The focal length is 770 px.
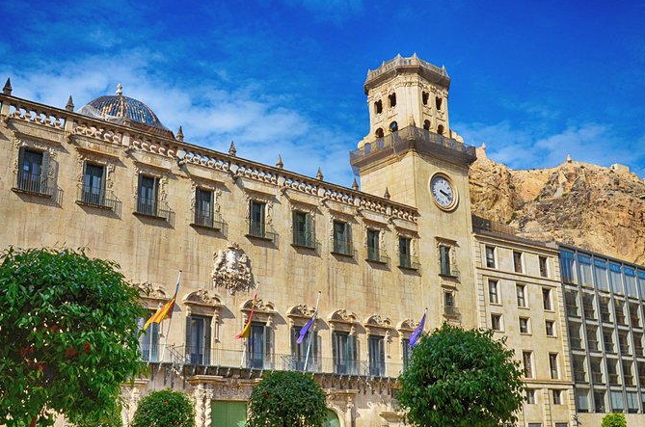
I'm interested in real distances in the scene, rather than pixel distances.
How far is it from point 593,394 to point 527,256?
11088mm

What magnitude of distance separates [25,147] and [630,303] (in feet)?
156

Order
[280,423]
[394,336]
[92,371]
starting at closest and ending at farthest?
1. [92,371]
2. [280,423]
3. [394,336]

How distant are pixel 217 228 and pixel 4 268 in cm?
1955

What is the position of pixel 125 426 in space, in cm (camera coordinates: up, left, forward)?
(-912, 842, 3321)

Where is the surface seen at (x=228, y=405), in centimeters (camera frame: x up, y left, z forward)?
(-913, 449, 3688)

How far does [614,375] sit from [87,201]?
4163 cm

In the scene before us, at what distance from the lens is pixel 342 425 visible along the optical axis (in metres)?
40.9

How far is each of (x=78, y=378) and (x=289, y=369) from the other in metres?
20.8

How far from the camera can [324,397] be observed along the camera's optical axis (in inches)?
1287

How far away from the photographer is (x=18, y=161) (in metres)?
33.4

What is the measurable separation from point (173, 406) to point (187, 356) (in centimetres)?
563

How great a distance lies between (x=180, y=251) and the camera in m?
37.5

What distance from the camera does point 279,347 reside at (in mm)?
39860

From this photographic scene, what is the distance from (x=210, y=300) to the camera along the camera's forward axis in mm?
37788

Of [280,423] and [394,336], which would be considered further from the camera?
[394,336]

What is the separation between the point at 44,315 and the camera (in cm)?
1919

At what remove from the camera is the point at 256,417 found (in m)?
31.1

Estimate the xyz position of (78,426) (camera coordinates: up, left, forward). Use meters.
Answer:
(-7.82, 8.95, 28.48)

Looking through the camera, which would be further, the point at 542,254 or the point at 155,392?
the point at 542,254

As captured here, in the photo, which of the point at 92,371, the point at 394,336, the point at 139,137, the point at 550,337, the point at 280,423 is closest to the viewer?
the point at 92,371

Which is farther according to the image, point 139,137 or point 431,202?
point 431,202

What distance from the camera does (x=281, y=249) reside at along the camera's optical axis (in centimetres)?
4155
